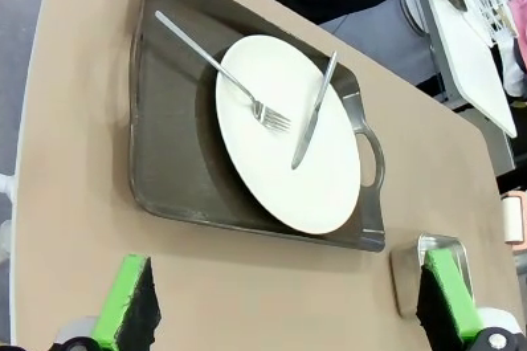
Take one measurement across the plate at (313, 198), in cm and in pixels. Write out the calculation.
Real size ≈ 25.1 cm
Edges: (241, 40), (335, 228)
Size in pixels = √((335 - 241)² + (228 - 40)²) = 210 px
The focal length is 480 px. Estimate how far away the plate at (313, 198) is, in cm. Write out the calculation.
Depth = focal length · real size / size in pixels = 480 · 25.1 / 210 = 57.4 cm
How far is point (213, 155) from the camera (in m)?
0.496
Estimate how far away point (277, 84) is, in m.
0.597
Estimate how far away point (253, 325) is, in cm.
45.2
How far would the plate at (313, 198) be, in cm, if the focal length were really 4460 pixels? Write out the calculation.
Depth = focal length · real size / size in pixels = 4460 · 25.1 / 210 = 533.1 cm
